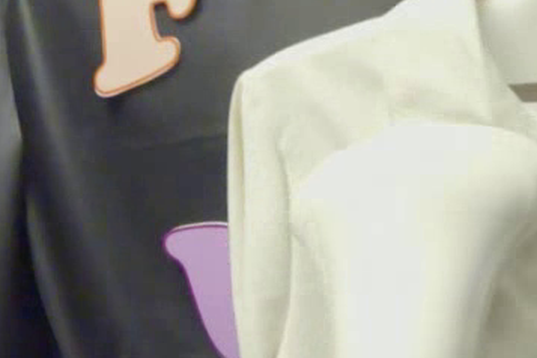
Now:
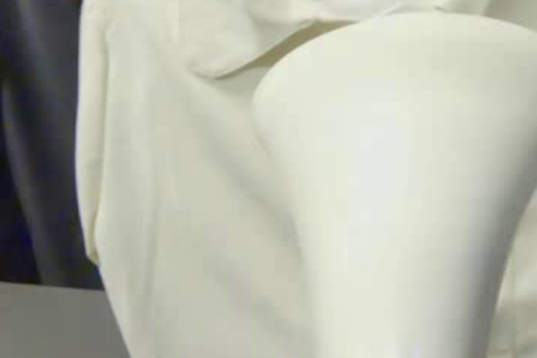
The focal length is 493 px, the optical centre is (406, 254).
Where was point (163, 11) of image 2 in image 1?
[364, 119]
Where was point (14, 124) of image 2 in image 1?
[43, 244]
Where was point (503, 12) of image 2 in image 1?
out of view
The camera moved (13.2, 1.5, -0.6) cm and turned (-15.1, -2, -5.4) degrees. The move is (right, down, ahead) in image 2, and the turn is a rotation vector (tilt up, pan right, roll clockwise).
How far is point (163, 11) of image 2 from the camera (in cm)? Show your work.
Match in image 1: (364, 119)
Lens distortion: too large to triangulate
Depth ≈ 21.7 cm
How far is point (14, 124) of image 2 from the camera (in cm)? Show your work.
Match in image 1: (43, 244)
Lens distortion: too large to triangulate
Depth ≈ 63.1 cm
